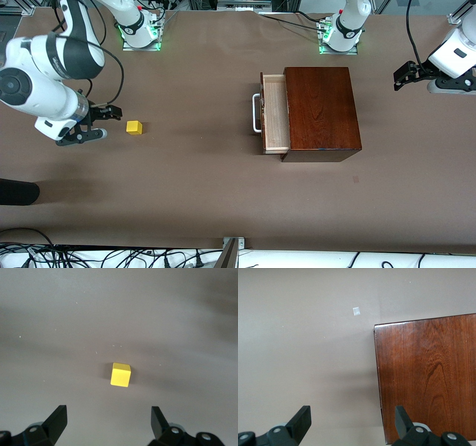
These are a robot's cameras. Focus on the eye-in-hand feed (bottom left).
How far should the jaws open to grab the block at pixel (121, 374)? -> roughly 5.2 cm
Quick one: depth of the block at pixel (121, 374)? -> roughly 39.3 cm
